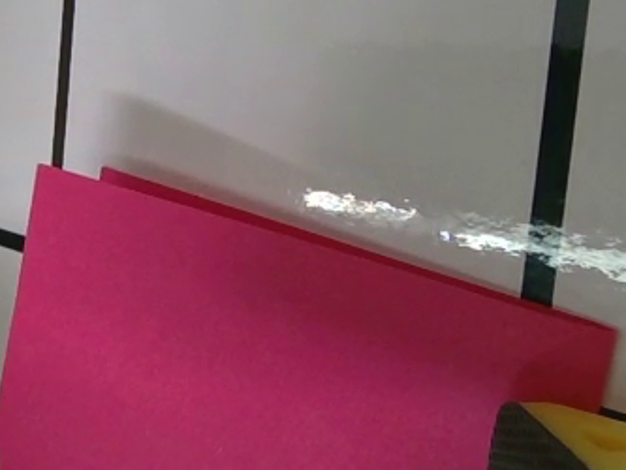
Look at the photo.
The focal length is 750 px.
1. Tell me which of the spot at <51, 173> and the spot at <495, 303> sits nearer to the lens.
spot at <495, 303>
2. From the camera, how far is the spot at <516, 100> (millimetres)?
98
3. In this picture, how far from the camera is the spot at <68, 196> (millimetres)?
131
